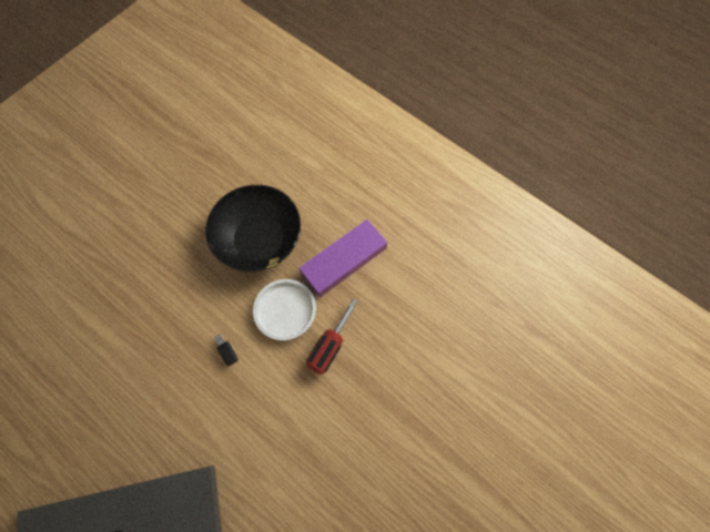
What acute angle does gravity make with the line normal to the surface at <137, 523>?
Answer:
0 degrees
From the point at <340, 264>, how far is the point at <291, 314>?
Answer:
8 centimetres
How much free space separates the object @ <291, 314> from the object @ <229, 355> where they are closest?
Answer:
4 centimetres
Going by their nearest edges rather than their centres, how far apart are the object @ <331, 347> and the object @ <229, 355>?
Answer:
8 centimetres
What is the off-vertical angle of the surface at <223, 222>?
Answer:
42 degrees
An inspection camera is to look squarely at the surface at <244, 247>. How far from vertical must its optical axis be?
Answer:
1 degree
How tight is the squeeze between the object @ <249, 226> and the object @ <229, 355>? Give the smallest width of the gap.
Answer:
8 centimetres
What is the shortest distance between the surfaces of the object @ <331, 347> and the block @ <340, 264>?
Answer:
3 centimetres
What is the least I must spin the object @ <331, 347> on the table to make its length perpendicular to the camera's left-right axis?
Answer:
31 degrees
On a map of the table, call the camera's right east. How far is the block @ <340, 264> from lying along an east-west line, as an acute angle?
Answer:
38 degrees
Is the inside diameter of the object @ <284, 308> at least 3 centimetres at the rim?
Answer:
yes
